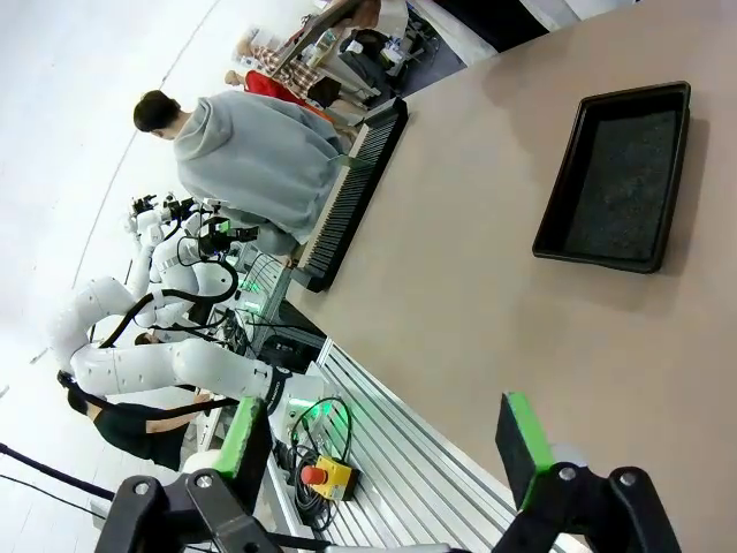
What's the range from the camera to the black tray at (621, 177), in inches?
Answer: About 12.8in.
Measure how far the black tray at (621, 177) and point (38, 289) are from each other. [inches]
Answer: About 230.6in.
I need to know which of point (294, 297) and point (38, 289) is farther from the camera.
Answer: Point (38, 289).
How far does point (265, 489) lie from the point of view of this shot, in inches?
Answer: About 39.9in.
